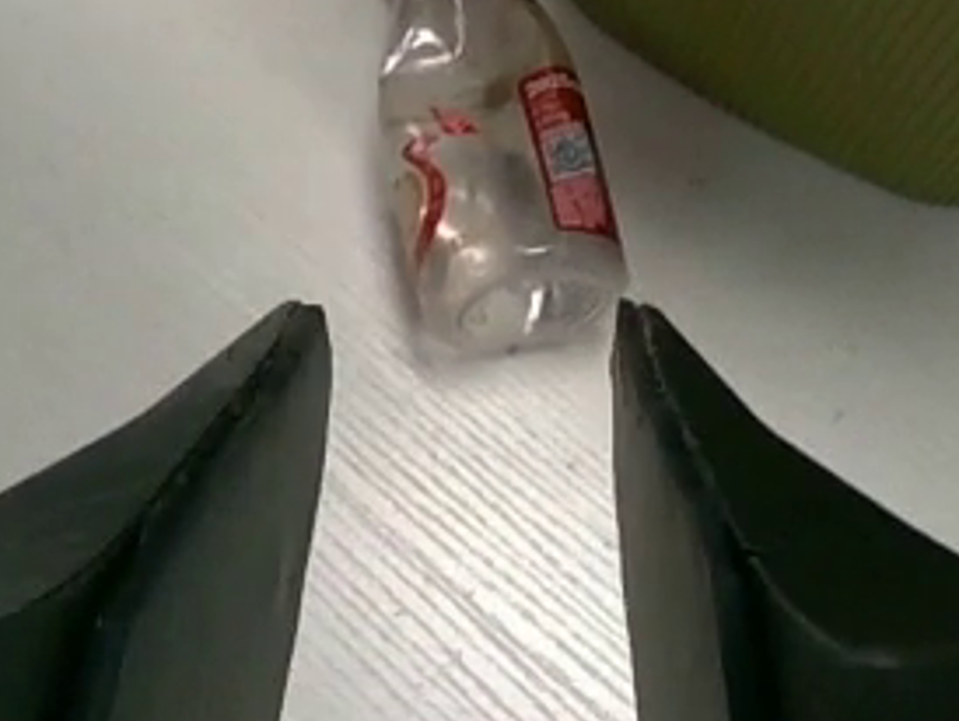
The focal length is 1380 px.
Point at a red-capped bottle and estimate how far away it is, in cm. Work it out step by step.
Location: (491, 148)
Edge pixels: (382, 126), (578, 87)
Size in pixels = √((578 − 382)² + (126 − 87)²) = 200 px
Real size ≈ 5.7 cm
Depth = focal length × real size / size in pixels = 1380 × 5.7 / 200 = 39.3 cm
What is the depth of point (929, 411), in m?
0.406
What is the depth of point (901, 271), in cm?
42.5
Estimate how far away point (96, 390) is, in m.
0.379
